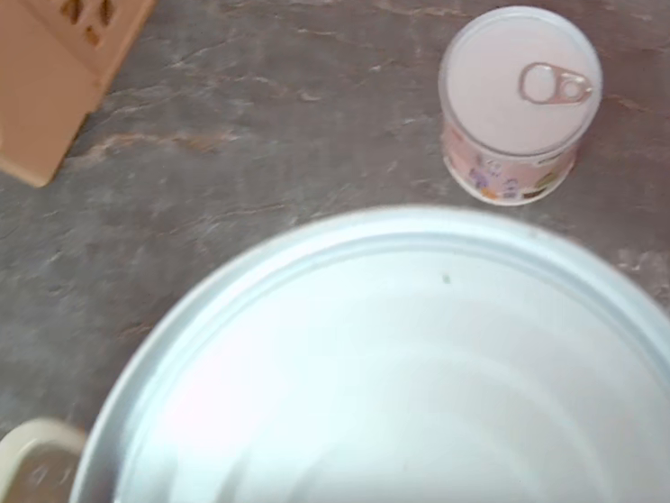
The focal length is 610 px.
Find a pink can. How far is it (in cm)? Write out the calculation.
Pixel: (522, 73)
Endpoints: (440, 73), (583, 133)
Span in the image = sqrt((583 - 440)^2 + (133 - 73)^2) = 155 px
Real span ≈ 7.2 cm
Depth = focal length * real span / span in the image = 610 * 7.2 / 155 = 28.3 cm
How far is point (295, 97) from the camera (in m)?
0.36
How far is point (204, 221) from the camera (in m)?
0.34
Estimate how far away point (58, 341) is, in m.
0.33
